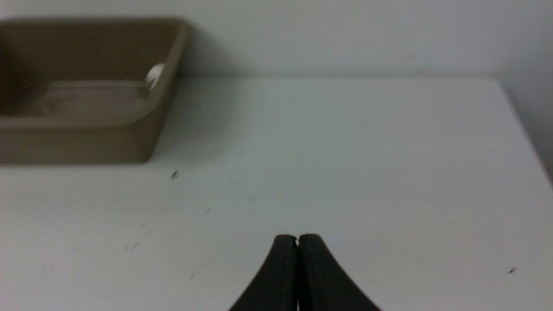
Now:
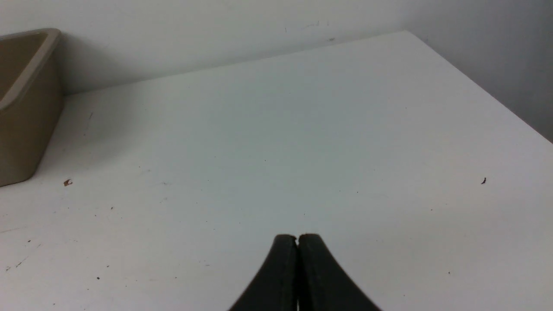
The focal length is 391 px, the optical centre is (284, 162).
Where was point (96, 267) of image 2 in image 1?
[194, 260]
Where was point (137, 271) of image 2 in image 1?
[224, 274]
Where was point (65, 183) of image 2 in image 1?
[174, 174]
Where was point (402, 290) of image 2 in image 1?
out of view
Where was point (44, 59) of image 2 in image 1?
[175, 61]
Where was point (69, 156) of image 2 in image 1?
[178, 145]
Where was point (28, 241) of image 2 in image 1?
[144, 220]
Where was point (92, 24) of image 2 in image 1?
[215, 24]
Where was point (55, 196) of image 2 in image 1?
[166, 183]
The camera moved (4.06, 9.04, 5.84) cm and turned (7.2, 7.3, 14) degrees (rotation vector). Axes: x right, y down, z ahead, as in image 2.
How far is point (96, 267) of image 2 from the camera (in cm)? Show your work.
In image 1: (194, 260)
Lens distortion: small
Corrected for the turn = (194, 260) rotated by (-7.2, -7.3, -14) degrees = (170, 346)
Parallax in y = 346 − 267 = 79 px
Pixels from centre = 346 − 162 = 184 px
Depth = (focal length × move down − pixels from centre × move ahead) / parallax = (391 × 9.04 − 184 × 5.84) / 79 = (3534.64 − 1074.56) / 79 = 2460.08 / 79 = 31.1 cm
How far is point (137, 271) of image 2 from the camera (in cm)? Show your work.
In image 1: (224, 274)
Lens distortion: small
Corrected for the turn = (224, 274) rotated by (-7.2, -7.3, -14) degrees = (206, 351)
Parallax in y = 351 − 271 = 80 px
Pixels from centre = 351 − 162 = 189 px
Depth = (focal length × move down − pixels from centre × move ahead) / parallax = (391 × 9.04 − 189 × 5.84) / 80 = (3534.64 − 1103.76) / 80 = 2430.88 / 80 = 30.4 cm
